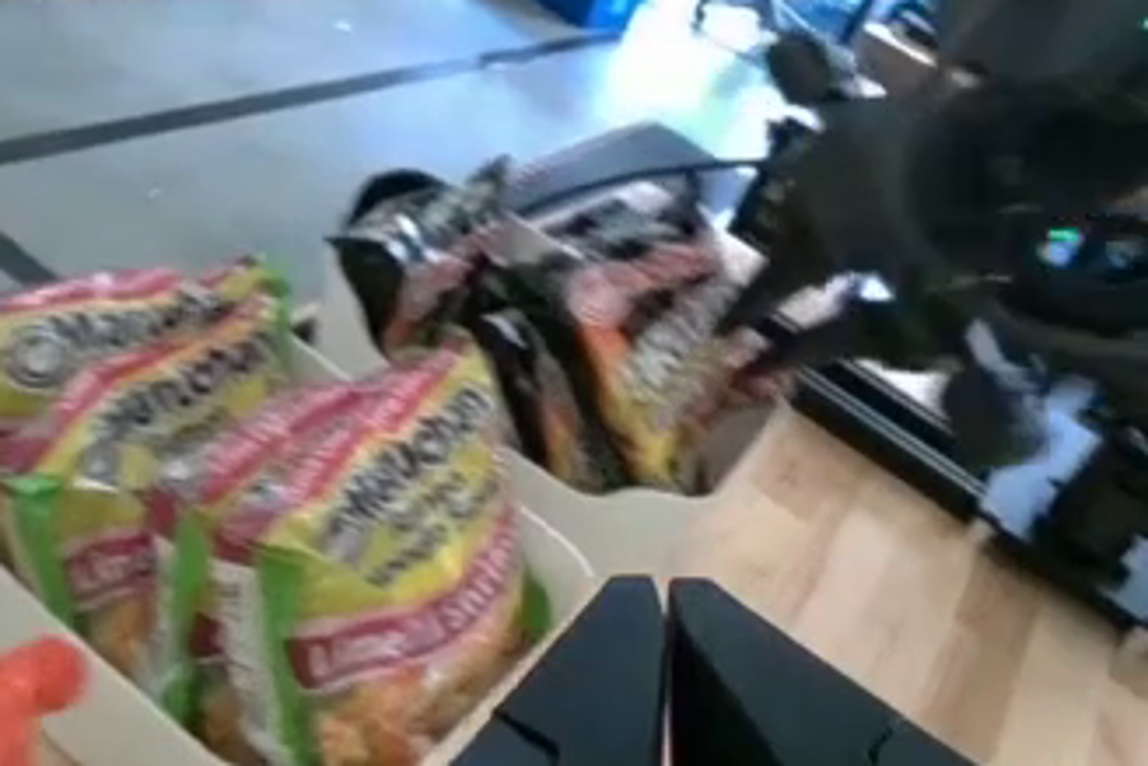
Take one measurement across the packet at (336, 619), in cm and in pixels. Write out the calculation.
True size: about 10.6 cm
Edges: (238, 708), (503, 470)
Size in pixels = sqrt((503 - 238)^2 + (708 - 470)^2) = 356 px
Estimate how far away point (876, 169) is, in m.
0.365
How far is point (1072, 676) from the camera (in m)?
0.611
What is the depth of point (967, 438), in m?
0.403
